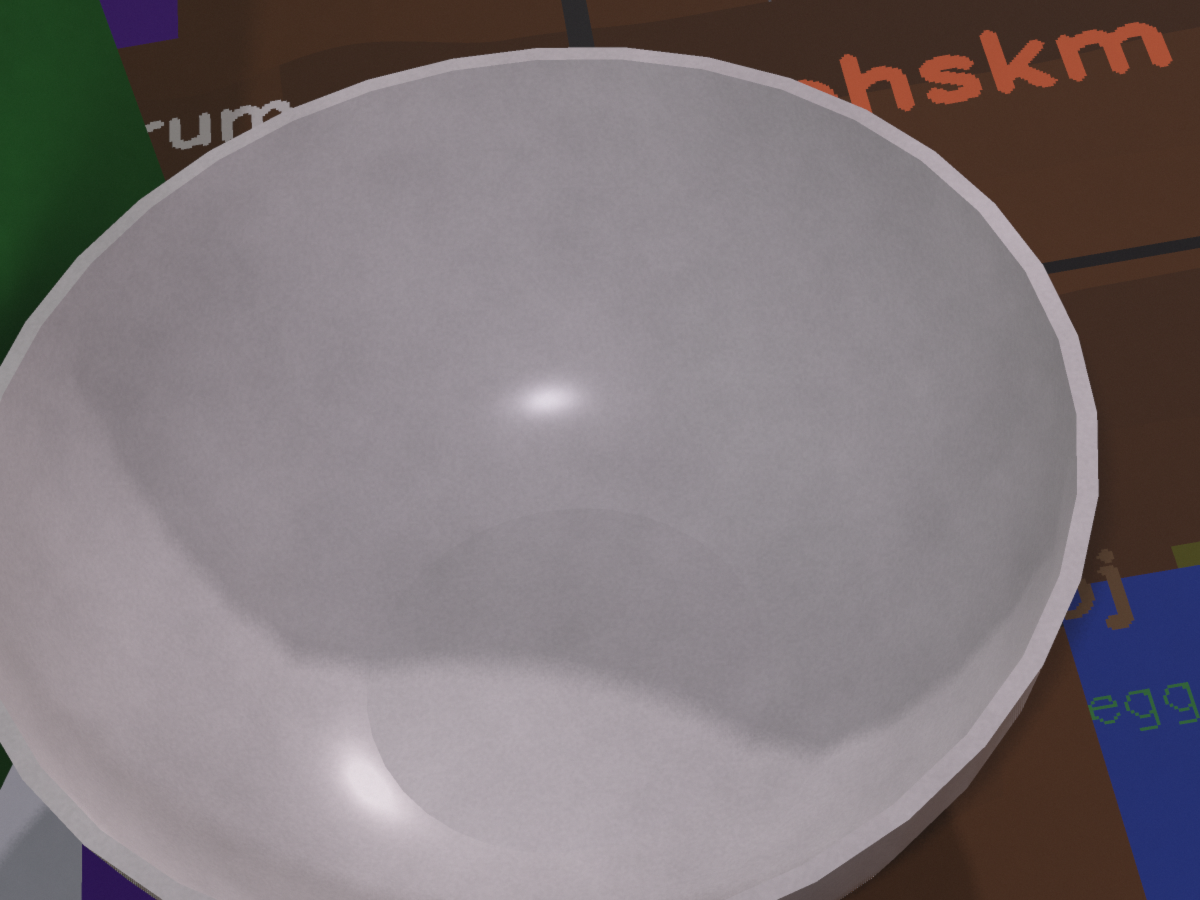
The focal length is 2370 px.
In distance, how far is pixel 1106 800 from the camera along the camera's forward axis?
38.3cm

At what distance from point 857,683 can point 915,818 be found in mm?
79

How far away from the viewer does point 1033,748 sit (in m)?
0.39

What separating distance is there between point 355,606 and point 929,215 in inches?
4.77

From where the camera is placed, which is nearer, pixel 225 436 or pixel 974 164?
pixel 225 436

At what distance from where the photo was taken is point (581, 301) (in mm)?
429

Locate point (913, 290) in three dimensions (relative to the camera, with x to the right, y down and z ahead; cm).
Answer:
(5.2, -2.7, 39.5)

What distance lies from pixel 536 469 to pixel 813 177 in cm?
7.5

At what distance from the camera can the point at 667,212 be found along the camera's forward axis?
1.376 ft

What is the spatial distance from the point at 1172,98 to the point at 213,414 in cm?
20.5

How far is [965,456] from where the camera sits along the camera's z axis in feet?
1.27

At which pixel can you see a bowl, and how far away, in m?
(537, 495), 0.429 m

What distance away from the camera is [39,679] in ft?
1.18

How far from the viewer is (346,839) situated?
386 millimetres

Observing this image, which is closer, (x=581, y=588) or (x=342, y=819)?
(x=342, y=819)

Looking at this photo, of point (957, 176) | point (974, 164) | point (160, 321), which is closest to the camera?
point (957, 176)

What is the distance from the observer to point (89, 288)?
389 millimetres

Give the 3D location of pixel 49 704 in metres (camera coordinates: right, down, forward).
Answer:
(-0.083, 0.038, 0.358)
